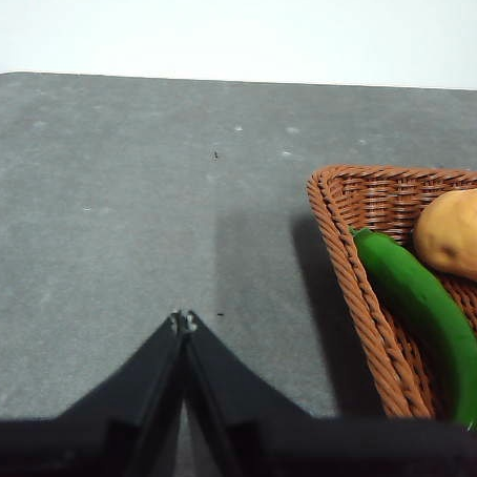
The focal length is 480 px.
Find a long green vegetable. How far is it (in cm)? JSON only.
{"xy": [422, 315], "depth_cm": 26.1}
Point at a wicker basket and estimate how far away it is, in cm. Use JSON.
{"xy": [345, 241], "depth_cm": 27.1}
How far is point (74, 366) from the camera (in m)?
0.270
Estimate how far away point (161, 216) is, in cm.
40.6
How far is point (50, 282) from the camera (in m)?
0.330
